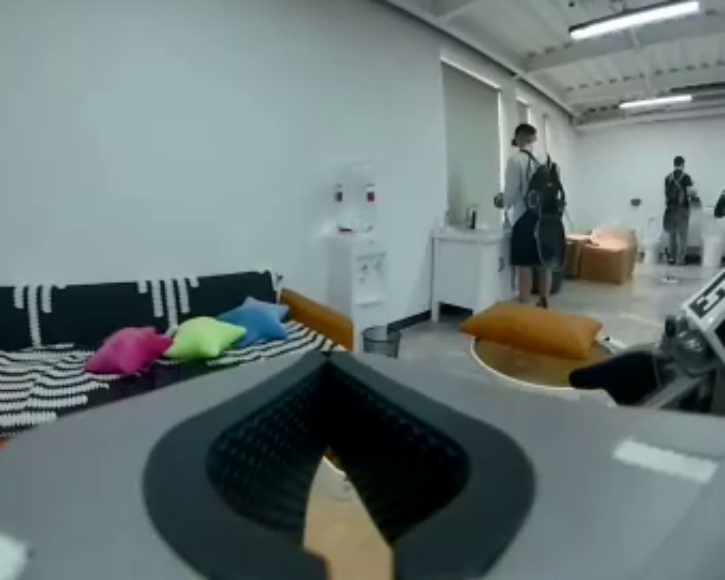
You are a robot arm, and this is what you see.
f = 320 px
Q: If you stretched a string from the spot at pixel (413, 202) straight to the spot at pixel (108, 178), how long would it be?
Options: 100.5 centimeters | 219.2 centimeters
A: 219.2 centimeters
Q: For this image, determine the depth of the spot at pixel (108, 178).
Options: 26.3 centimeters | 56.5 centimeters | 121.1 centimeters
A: 121.1 centimeters
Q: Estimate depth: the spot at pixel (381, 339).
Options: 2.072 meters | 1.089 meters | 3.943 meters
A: 2.072 meters
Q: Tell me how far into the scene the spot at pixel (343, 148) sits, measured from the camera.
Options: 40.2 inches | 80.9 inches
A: 80.9 inches
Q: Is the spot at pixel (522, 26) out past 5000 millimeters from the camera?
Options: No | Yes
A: No
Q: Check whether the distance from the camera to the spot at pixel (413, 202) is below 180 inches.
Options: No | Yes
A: Yes
